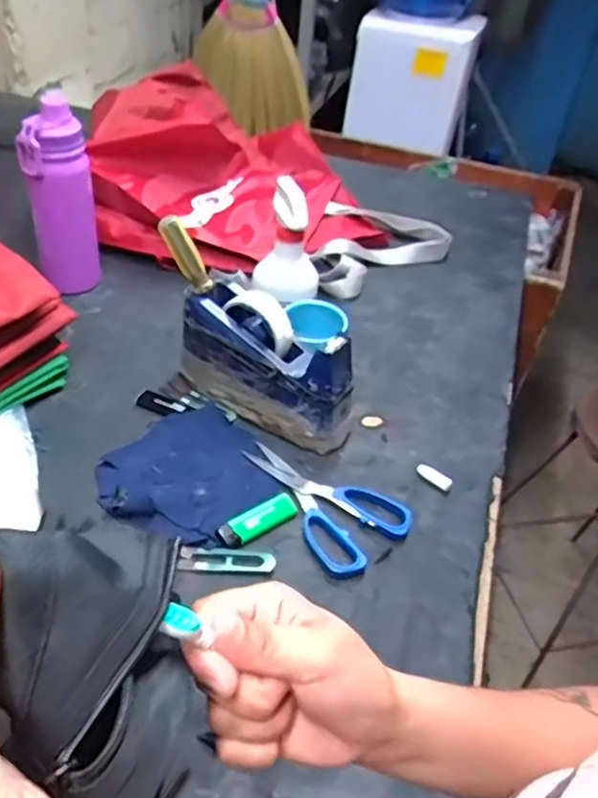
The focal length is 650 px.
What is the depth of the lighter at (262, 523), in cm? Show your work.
Endpoints: (221, 541), (294, 501)
Physical size ≈ 7.7 cm
Size in pixels = √((294 − 221)² + (541 − 501)²) = 83 px
Depth = focal length × physical size / size in pixels = 650 × 7.7 / 83 = 60.3 cm
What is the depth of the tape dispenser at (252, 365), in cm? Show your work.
Endpoints: (182, 328), (352, 404)
Physical size ≈ 19.7 cm
Size in pixels = √((352 − 182)² + (404 − 328)²) = 186 px
Depth = focal length × physical size / size in pixels = 650 × 19.7 / 186 = 68.8 cm
